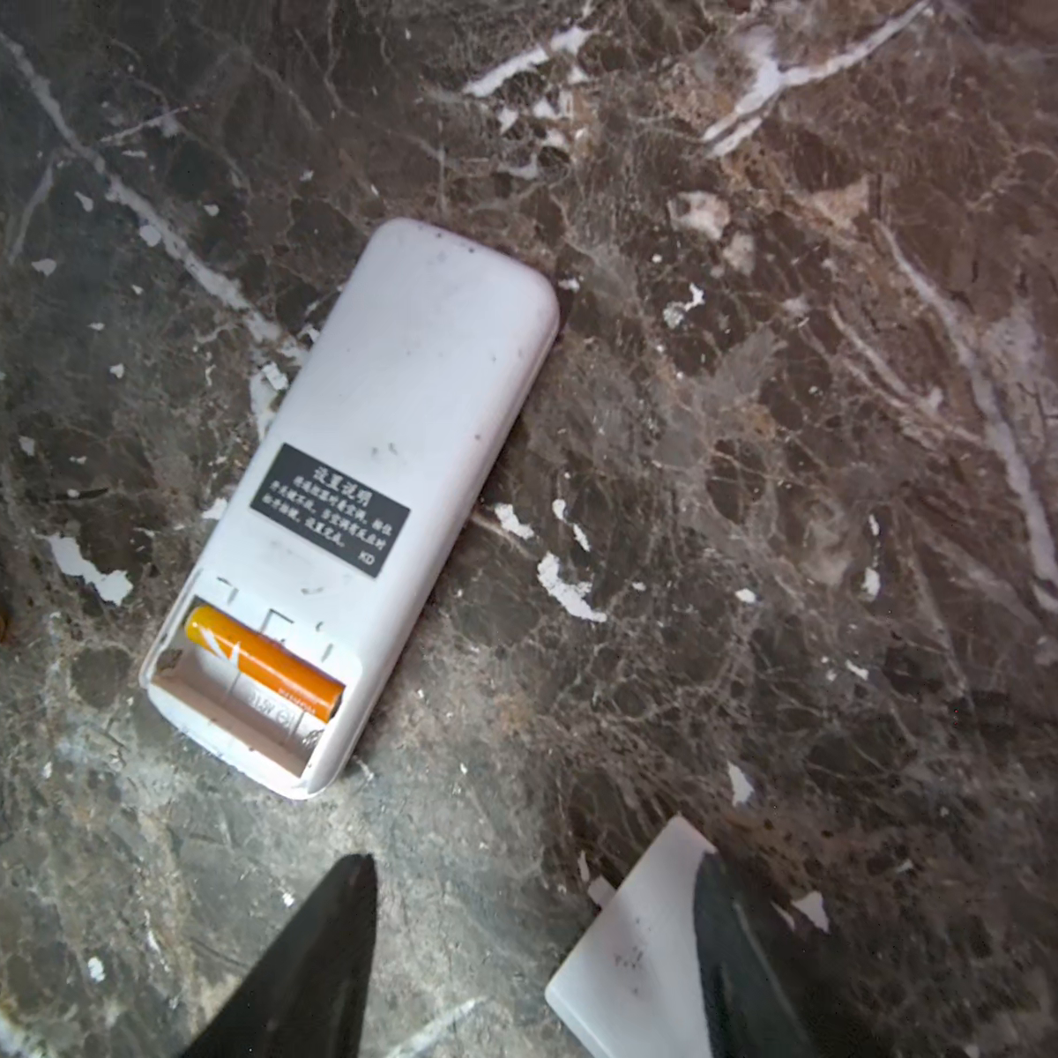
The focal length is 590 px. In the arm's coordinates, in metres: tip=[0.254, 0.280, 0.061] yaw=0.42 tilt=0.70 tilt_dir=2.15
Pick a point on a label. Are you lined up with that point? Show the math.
Label: at (316, 501)
Where the gripper would land if lowered vertically: (549, 823)
Gap right in the picture ≈ -0.054 m
Gap up in the picture ≈ 0.070 m
Picture right, in the arm's axes = (cos(yaw), sin(yaw)) = (cos(0.42), sin(0.42)) = (0.913, 0.408)
Picture up, in the arm's axes = (-sin(yaw), cos(yaw)) = (-0.408, 0.913)
Move = gap right · picture right + gap up · picture up = -0.054 · (0.913, 0.408) + 0.070 · (-0.408, 0.913) = (-0.078, 0.042) m
New position = tip + move = (0.254, 0.280) + (-0.078, 0.042) = (0.176, 0.322) m
Distance to move = √((-0.078)² + 0.042²) = 0.089 m
Lined up (within 0.02 m)? 0.089 ≥ 0.02, so no
